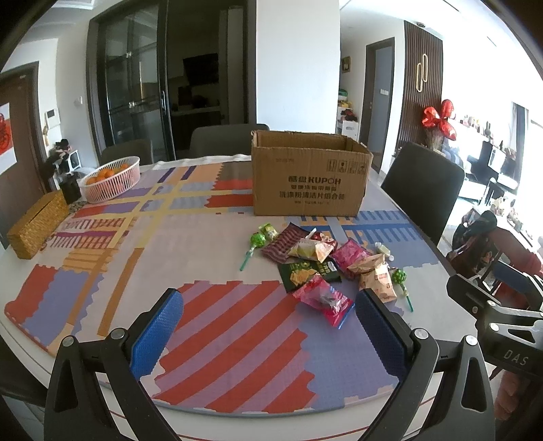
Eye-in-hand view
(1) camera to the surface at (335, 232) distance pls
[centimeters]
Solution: 39.5 centimeters
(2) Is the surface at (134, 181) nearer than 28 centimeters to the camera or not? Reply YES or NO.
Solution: NO
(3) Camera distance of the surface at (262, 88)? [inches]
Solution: 48.0 inches
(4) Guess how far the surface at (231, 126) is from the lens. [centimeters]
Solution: 85.5 centimeters
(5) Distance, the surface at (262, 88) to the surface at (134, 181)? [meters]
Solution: 1.118 meters
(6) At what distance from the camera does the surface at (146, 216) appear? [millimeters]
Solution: 440 millimeters
